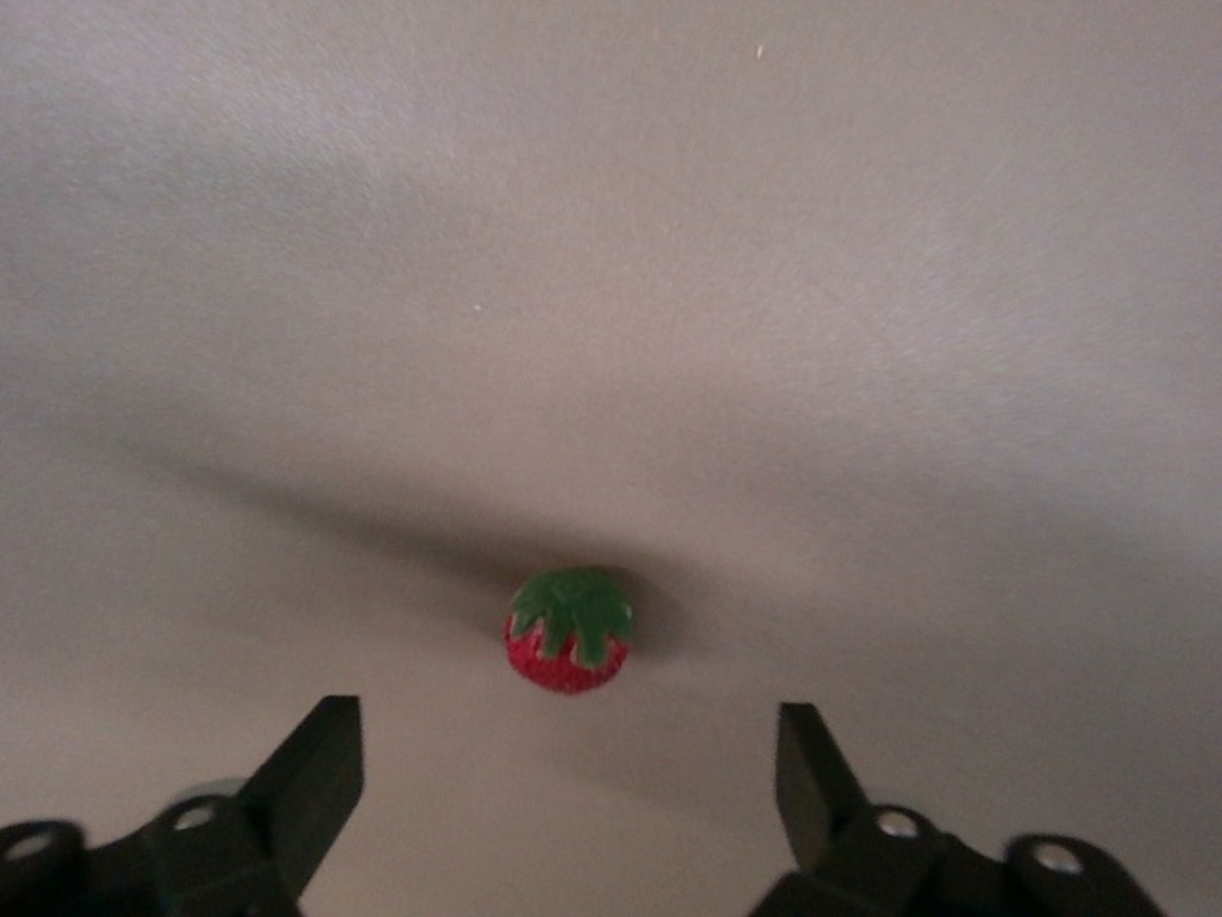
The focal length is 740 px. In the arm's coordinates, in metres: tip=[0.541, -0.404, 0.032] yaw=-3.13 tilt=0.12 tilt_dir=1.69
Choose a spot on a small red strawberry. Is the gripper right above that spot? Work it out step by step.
Small red strawberry: at (569, 621)
Where the gripper would land: (574, 702)
Offset right in the image ≈ -0.001 m
Offset up in the image ≈ 0.021 m
Image right, in the arm's axes = (cos(yaw), sin(yaw)) = (cos(-3.13), sin(-3.13)) = (-1.000, -0.012)
Image up, in the arm's axes = (-sin(yaw), cos(yaw)) = (0.012, -1.000)
Move = offset right · image right + offset up · image up = -0.001 · (-1.000, -0.012) + 0.021 · (0.012, -1.000) = (0.001, -0.021) m
New position = tip + move = (0.541, -0.404) + (0.001, -0.021) = (0.542, -0.425) m
Distance to move = √(0.001² + (-0.021)²) = 0.021 m
Lined up (within 0.02 m)? 0.021 ≥ 0.02, so no
